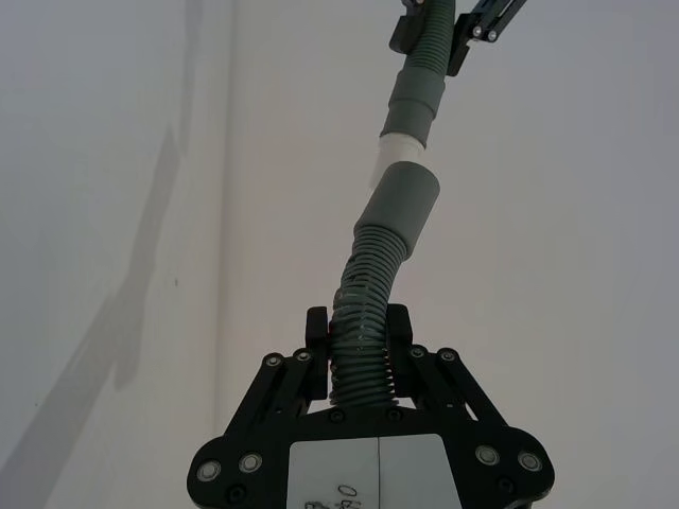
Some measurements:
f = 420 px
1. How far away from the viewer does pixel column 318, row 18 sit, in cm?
53.3 centimetres
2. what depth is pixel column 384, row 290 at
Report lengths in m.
0.163 metres
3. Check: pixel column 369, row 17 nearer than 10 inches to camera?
no
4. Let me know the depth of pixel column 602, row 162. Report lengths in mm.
590 millimetres
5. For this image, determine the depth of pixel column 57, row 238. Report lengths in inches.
5.3 inches
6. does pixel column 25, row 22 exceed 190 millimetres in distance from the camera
no
